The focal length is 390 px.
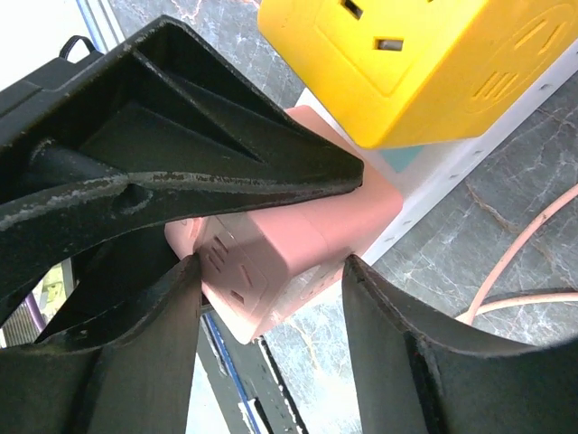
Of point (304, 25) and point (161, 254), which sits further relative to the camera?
point (161, 254)

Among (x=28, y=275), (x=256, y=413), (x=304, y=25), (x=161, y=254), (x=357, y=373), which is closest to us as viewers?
(x=28, y=275)

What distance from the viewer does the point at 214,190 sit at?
0.100m

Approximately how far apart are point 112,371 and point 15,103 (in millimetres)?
68

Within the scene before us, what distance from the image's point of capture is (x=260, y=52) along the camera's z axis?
25.1 cm

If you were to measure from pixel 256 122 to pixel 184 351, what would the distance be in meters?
0.070

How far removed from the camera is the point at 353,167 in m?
0.130

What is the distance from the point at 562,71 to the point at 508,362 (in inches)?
4.67

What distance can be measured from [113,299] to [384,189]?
0.338ft

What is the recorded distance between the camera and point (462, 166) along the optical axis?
0.151 m

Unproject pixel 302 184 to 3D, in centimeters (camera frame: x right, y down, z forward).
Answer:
(0.4, -0.9, 11.5)

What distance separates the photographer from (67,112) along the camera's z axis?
0.289ft

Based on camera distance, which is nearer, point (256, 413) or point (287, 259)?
point (287, 259)

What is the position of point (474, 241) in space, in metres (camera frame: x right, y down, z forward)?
(0.080, 0.011, 0.170)

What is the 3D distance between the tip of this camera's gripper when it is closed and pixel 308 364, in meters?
0.149

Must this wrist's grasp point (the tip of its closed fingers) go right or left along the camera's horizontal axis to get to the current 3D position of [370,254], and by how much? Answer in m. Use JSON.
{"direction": "right", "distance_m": 0.046}

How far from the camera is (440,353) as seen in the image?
0.060 m

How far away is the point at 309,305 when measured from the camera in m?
0.259

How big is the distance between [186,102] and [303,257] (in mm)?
54

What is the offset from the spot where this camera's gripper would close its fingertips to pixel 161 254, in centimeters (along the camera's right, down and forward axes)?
(-4.4, -0.3, 0.1)

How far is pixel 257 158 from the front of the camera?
111 mm

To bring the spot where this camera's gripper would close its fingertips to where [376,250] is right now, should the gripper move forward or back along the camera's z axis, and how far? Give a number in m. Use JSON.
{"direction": "forward", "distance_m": 0.036}

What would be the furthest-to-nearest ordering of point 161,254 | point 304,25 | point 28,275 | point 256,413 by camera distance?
point 256,413 → point 161,254 → point 304,25 → point 28,275

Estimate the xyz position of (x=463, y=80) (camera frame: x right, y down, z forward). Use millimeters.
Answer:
(38, -30, 86)

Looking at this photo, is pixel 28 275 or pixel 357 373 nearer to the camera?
pixel 28 275

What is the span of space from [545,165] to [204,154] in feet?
0.406

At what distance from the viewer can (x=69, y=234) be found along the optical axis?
0.255 feet
